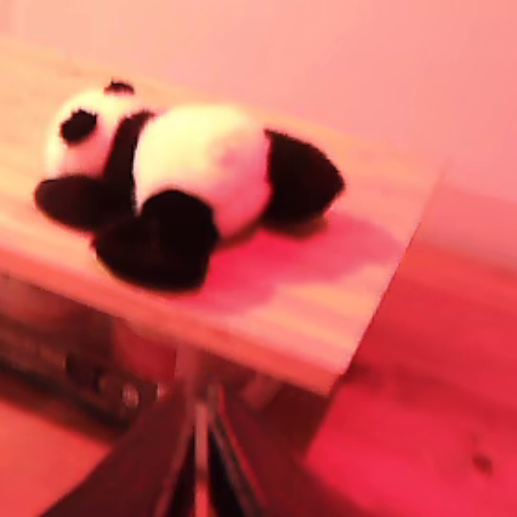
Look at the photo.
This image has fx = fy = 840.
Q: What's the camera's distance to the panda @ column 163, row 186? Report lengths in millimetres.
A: 467 millimetres.
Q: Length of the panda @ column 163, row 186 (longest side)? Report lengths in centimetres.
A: 16.6 centimetres.
